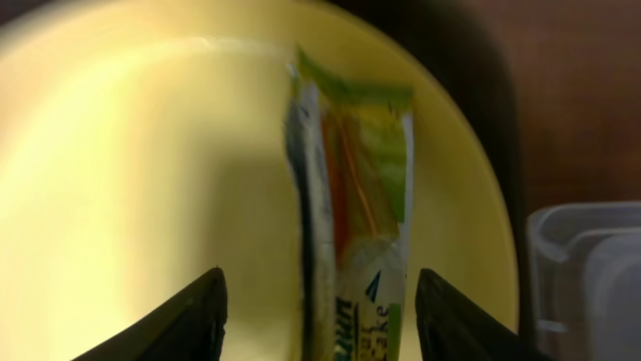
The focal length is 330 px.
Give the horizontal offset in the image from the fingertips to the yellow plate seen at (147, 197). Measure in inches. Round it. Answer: left by 2
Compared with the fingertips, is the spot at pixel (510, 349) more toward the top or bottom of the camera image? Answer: bottom
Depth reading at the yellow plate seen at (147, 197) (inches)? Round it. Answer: 4
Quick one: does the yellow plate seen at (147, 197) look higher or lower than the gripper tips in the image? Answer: higher
